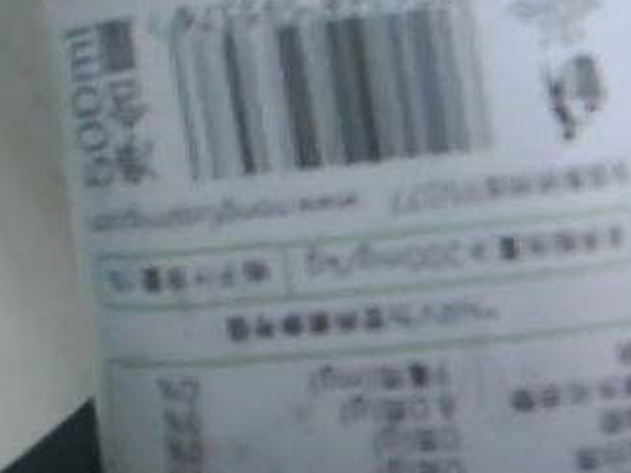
Give me the depth of the spot at pixel column 546, row 80. Tell me briefly. Answer: Approximately 73mm.
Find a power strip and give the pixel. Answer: I can't find the power strip in this picture.
Tell me the distance from the viewpoint to the label located at column 396, row 322. Tell me briefly. Answer: Roughly 76mm.
how far away is the spot at pixel column 232, row 304 from the camera in this shot
Tell me briefly. Answer: 79mm or so.
